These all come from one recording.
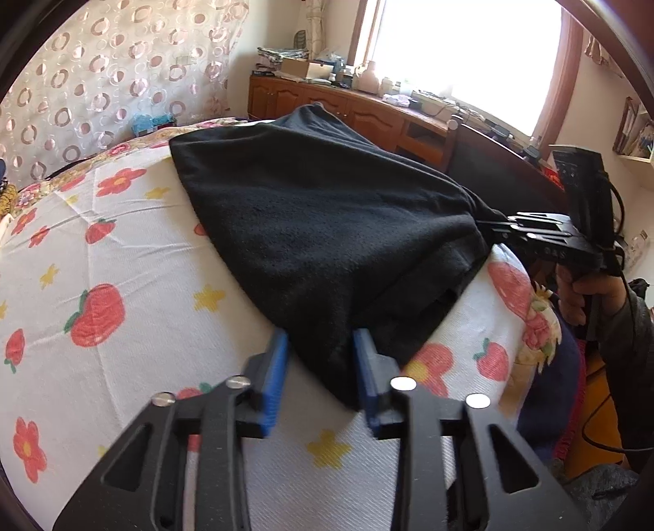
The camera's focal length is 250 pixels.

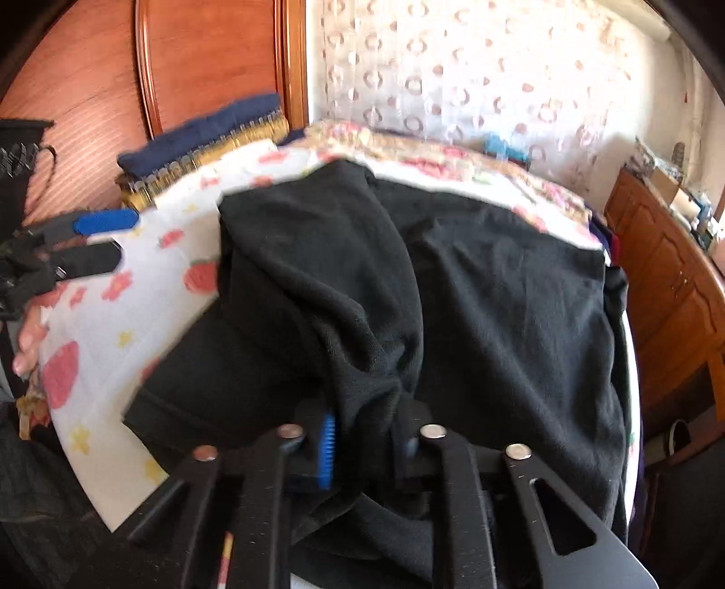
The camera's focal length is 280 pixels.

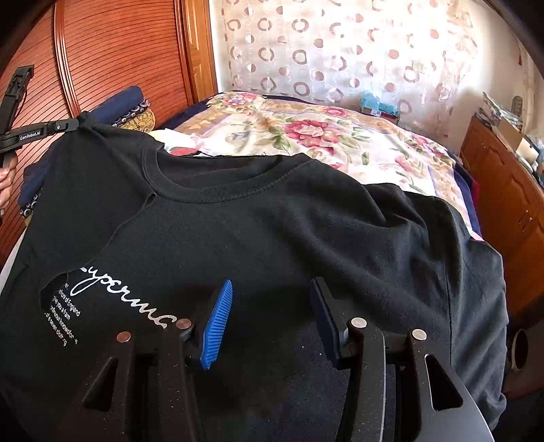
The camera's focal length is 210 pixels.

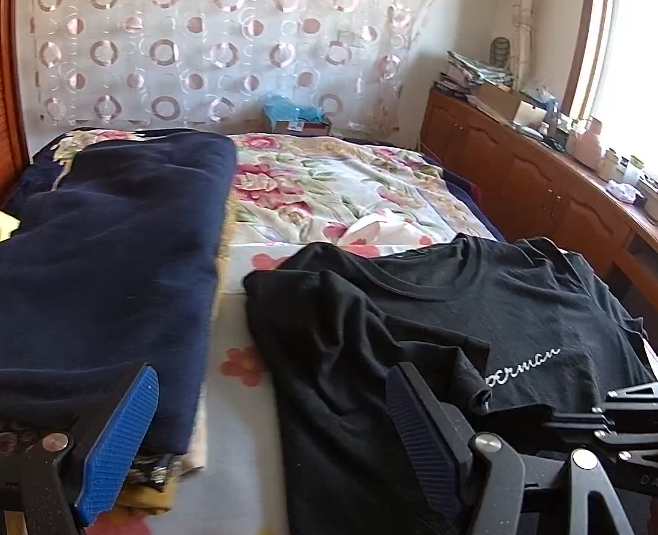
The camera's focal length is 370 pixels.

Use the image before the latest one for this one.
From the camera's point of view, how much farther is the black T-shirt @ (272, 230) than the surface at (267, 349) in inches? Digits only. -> 1.8
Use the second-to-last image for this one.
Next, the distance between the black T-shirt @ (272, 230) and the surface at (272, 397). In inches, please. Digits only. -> 4.0
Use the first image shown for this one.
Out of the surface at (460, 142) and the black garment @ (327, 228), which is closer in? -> black garment @ (327, 228)
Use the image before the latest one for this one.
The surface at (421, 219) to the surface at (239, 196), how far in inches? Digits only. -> 5.9
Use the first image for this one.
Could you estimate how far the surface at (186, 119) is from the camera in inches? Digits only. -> 58.0
